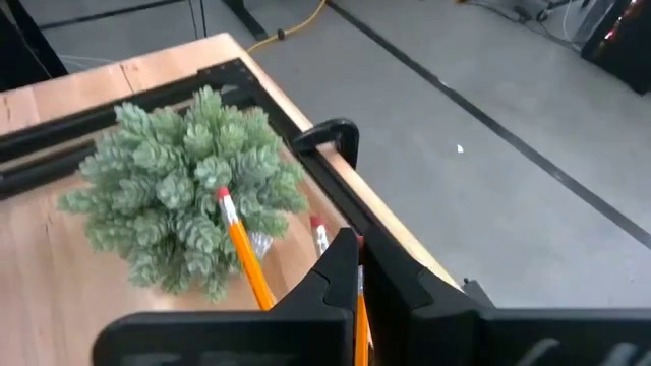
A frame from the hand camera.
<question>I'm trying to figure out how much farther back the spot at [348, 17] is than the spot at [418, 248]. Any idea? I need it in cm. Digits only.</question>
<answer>194</answer>
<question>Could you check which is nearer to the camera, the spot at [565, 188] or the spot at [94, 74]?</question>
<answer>spot at [94, 74]</answer>
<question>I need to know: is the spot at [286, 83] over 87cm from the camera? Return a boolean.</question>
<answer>True</answer>
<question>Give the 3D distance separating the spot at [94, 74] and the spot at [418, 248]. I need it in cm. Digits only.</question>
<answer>48</answer>
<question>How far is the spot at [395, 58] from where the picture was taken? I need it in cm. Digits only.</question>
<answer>196</answer>
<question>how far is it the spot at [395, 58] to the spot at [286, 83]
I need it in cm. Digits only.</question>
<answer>69</answer>
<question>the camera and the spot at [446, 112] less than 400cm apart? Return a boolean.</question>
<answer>True</answer>
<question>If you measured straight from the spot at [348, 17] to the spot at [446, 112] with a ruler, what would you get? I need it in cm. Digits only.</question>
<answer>105</answer>
